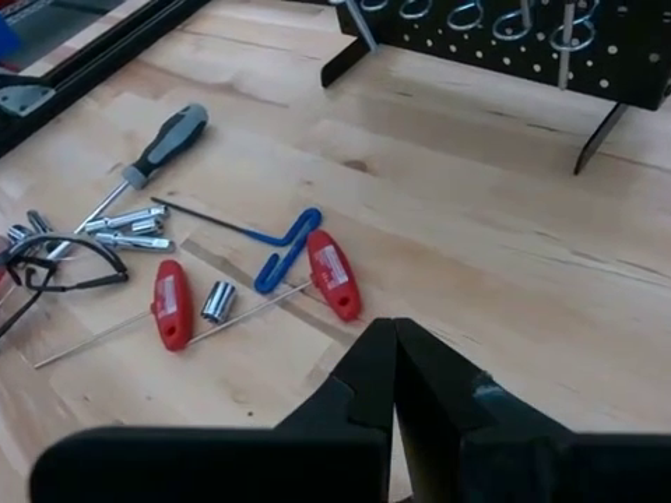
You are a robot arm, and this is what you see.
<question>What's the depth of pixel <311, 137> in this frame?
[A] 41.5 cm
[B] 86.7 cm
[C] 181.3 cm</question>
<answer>A</answer>
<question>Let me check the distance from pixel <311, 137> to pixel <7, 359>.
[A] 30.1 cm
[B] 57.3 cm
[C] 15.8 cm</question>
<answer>A</answer>
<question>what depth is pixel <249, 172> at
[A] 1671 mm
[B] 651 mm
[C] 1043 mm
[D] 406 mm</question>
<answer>D</answer>
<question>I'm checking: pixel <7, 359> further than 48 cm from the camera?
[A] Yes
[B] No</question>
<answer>B</answer>
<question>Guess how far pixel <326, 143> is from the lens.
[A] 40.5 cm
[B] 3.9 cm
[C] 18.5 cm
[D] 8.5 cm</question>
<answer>A</answer>
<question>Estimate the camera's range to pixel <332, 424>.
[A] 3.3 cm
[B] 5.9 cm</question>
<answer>B</answer>
